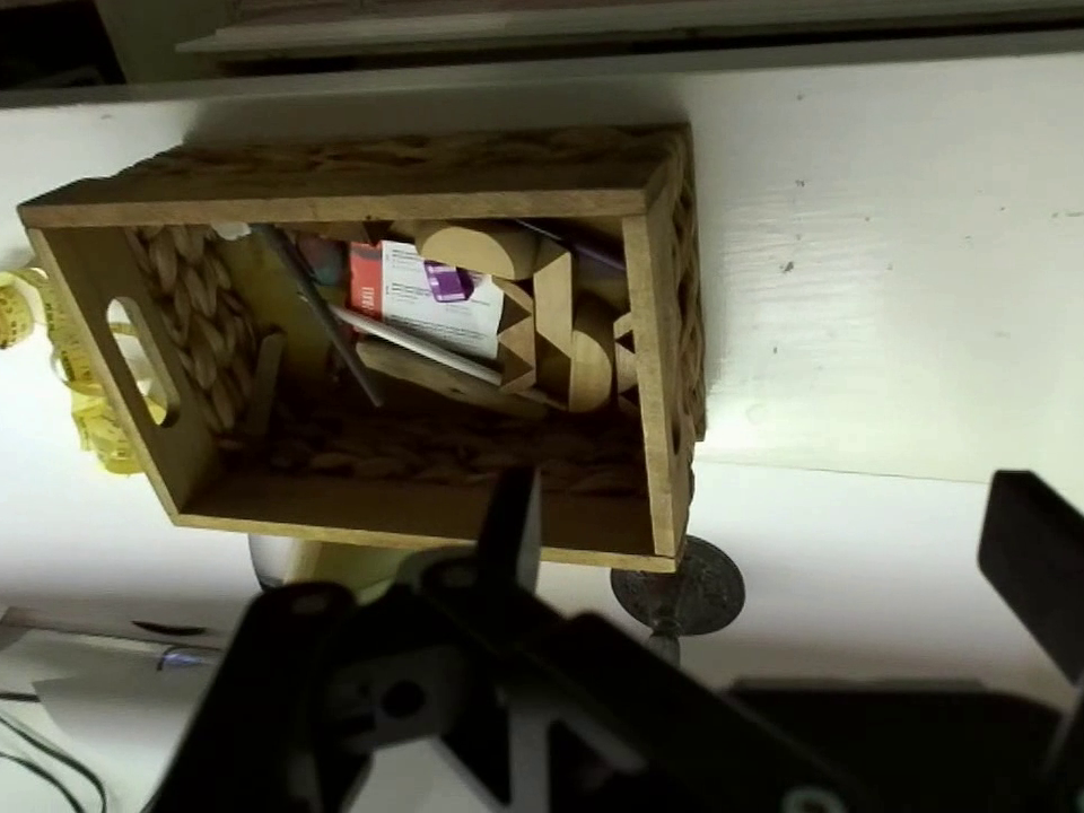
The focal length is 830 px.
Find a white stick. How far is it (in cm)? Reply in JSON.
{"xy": [372, 325], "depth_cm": 48.8}
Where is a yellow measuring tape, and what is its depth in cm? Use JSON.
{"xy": [0, 312], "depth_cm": 55.8}
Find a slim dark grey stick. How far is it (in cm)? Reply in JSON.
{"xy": [296, 267], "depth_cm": 47.4}
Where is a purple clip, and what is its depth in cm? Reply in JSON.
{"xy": [452, 286], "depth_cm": 46.1}
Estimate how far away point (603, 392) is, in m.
0.468
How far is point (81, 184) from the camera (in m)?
0.408
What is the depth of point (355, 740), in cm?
11.2
